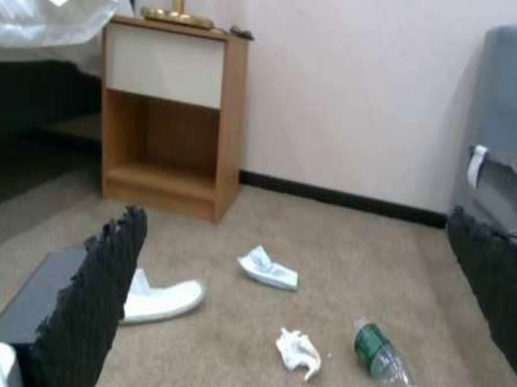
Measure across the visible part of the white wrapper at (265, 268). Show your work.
True size ≈ 14.5 cm
Edge pixels: (246, 254), (293, 290)
Size in the image = √((293 − 246)² + (290 − 254)²) = 59 px
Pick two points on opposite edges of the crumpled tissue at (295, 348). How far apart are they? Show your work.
True size ≈ 11.3 cm
Edge pixels: (282, 327), (312, 376)
Size in the image = √((312 − 282)² + (376 − 327)²) = 57 px
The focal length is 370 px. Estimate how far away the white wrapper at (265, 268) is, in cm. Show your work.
Depth = focal length × true size / size in the image = 370 × 14.5 / 59 = 90.9 cm
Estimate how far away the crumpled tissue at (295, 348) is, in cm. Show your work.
Depth = focal length × true size / size in the image = 370 × 11.3 / 57 = 73.4 cm
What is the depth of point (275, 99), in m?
1.476
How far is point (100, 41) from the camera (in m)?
1.158
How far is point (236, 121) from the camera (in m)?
1.295
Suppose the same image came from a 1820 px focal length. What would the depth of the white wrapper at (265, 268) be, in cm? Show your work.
Depth = focal length × true size / size in the image = 1820 × 14.5 / 59 = 447.3 cm
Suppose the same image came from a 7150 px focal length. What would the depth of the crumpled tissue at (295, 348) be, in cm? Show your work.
Depth = focal length × true size / size in the image = 7150 × 11.3 / 57 = 1417.5 cm
